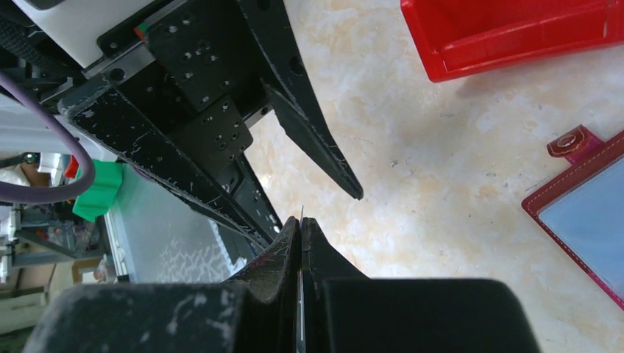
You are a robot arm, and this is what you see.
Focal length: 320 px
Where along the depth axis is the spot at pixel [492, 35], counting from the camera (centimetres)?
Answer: 21.0 cm.
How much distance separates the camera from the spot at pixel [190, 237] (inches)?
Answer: 22.3 in.
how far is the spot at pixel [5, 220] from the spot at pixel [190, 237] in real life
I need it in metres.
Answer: 2.595 m.
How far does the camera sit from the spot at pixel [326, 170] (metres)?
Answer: 0.187 m.
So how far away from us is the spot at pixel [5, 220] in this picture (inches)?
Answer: 88.3 in.
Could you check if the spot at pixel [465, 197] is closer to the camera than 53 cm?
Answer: Yes.
